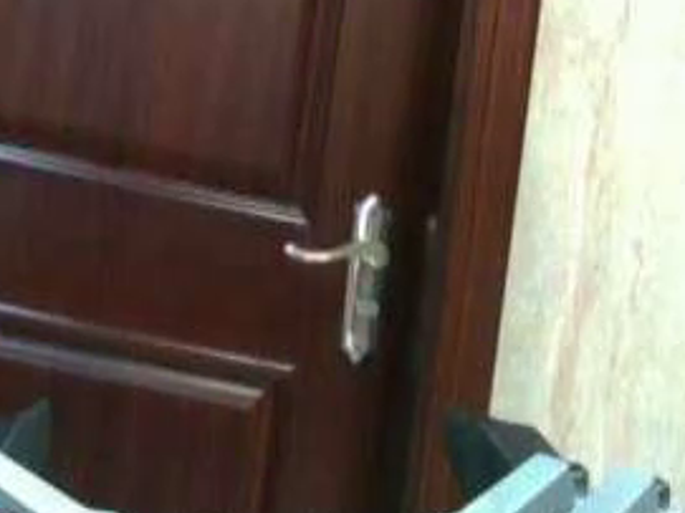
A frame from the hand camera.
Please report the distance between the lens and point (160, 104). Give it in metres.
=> 0.927 m
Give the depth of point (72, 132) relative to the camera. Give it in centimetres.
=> 90.7 cm
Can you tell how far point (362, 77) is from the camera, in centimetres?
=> 97.7 cm
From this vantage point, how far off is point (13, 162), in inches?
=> 35.2 in
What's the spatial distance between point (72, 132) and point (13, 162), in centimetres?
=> 7.2 cm
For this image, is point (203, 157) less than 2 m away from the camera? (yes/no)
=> yes
